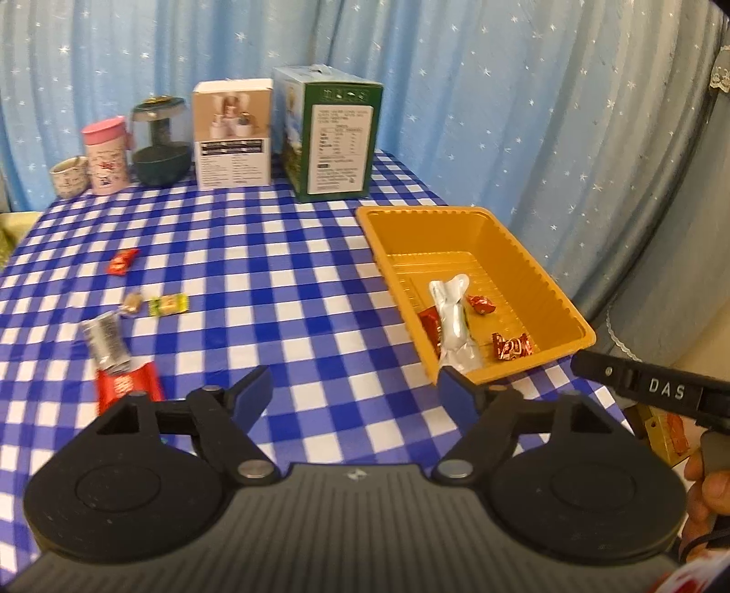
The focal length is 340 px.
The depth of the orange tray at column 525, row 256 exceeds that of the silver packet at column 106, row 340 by 128 mm.
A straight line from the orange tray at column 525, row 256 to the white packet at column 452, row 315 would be 162 mm long.
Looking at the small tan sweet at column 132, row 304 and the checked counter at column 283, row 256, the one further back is the checked counter.
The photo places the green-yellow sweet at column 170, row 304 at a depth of 338 mm.
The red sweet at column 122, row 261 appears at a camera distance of 362 mm.
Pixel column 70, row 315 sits 306 mm from the camera.
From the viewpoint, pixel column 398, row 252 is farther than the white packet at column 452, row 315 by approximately 141 mm.
